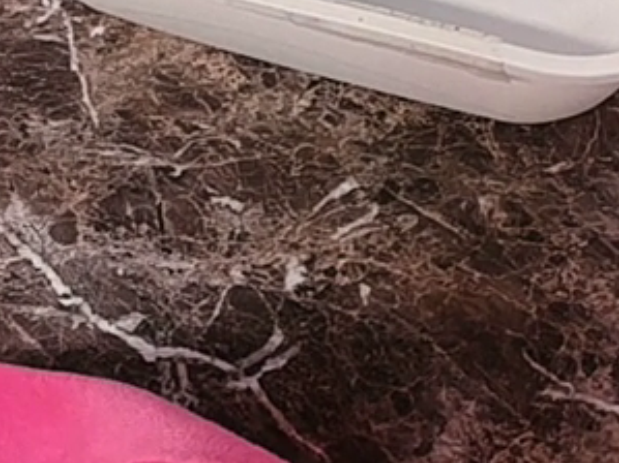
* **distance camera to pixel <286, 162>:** 12.7 inches.
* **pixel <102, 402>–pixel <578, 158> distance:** 9.3 inches.
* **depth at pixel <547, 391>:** 10.5 inches.
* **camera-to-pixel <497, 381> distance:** 10.7 inches.
